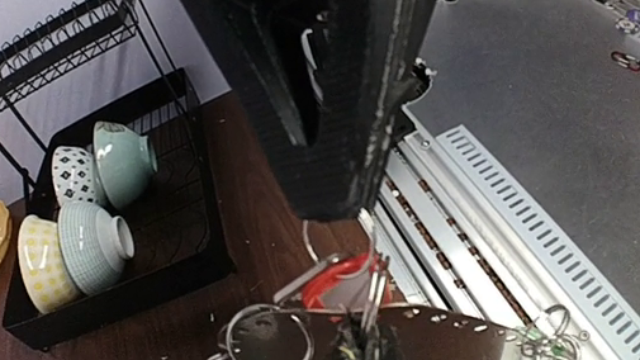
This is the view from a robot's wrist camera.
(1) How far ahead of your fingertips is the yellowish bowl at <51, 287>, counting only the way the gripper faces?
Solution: 0.172 m
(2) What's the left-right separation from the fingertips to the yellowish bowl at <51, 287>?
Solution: 0.329 m to the left
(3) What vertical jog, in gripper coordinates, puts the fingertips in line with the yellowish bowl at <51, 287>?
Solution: 0.216 m down
